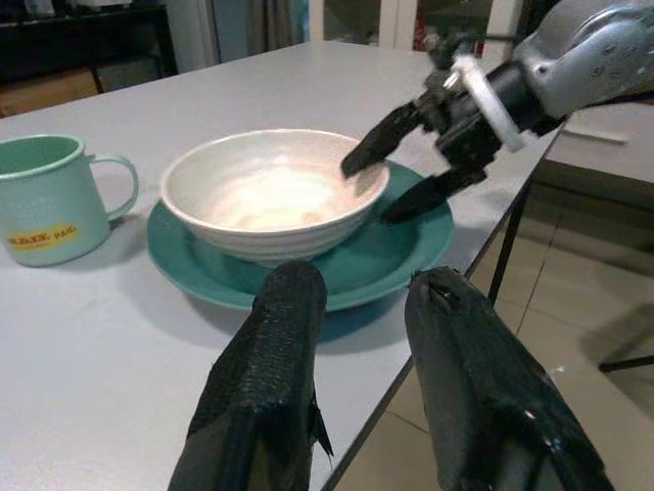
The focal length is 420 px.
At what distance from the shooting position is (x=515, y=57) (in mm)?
262

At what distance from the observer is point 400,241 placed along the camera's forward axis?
31.9 cm

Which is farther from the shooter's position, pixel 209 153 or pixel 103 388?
pixel 209 153

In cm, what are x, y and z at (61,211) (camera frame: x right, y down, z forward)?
(-19.5, -2.5, 30.3)

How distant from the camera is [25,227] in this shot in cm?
30.3

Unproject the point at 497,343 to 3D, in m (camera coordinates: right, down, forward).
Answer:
(0.028, 0.016, 0.067)

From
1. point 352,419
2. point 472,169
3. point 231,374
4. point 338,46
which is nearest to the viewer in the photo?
point 231,374

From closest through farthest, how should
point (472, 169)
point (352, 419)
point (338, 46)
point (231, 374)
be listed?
point (231, 374) → point (352, 419) → point (472, 169) → point (338, 46)

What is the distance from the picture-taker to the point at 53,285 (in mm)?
308

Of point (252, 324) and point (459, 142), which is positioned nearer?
point (252, 324)

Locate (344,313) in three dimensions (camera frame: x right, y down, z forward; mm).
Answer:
(11, 45, 274)

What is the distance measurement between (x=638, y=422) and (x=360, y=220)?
100.6 centimetres

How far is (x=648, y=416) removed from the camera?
92.0 centimetres

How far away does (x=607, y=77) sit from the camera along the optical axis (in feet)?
0.771

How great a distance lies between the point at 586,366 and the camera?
1018mm

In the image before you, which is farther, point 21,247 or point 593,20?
point 21,247

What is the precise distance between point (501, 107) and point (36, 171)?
1.012 feet

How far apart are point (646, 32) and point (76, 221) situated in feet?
1.265

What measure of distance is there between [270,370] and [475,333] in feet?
0.112

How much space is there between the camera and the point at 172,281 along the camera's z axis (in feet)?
0.827

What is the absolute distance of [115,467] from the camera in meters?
0.201

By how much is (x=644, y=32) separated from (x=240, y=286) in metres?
0.281

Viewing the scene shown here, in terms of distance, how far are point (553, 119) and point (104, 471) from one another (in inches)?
12.91
